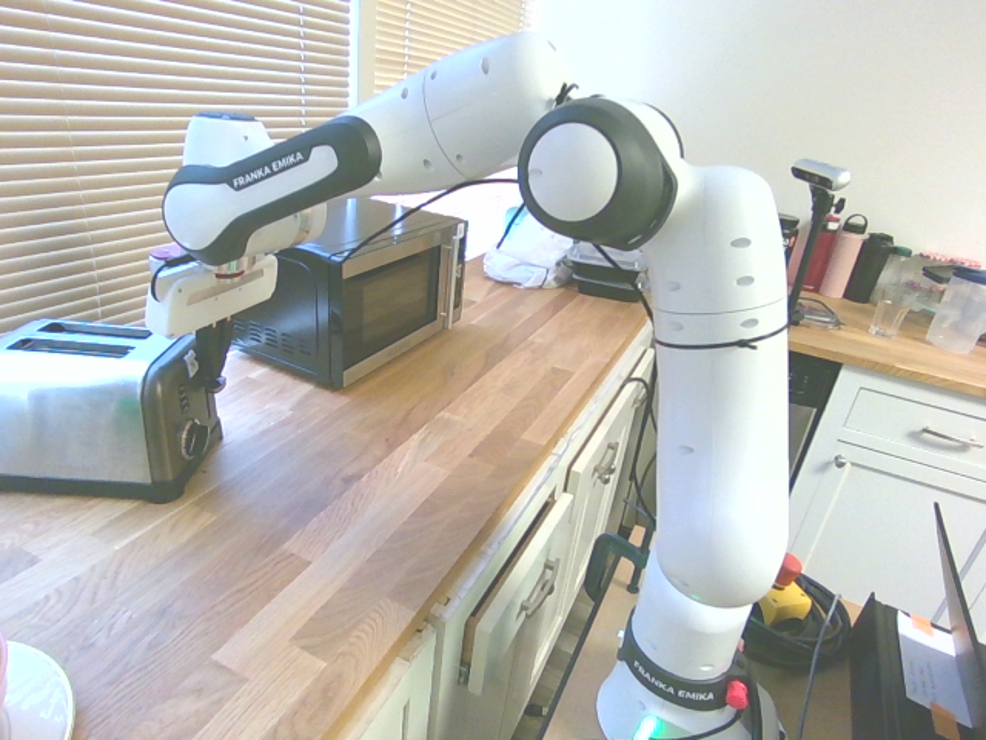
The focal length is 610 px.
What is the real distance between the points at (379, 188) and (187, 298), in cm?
31.9
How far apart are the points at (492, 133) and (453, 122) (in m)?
0.034
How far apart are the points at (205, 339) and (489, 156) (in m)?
0.490
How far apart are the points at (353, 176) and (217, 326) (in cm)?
37.8
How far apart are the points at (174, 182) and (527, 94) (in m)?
0.355
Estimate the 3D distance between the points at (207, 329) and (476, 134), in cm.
47.7
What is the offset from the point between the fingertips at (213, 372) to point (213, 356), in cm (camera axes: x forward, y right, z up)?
-3.1, 1.4, 2.1
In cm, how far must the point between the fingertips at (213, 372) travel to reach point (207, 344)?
5.6
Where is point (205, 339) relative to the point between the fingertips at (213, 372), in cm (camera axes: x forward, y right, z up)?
-4.5, 1.0, 4.3
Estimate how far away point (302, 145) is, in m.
0.539
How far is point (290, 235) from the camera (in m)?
0.672
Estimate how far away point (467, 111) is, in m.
0.508
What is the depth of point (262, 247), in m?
0.649
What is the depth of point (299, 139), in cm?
54.0
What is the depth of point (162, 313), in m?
0.705
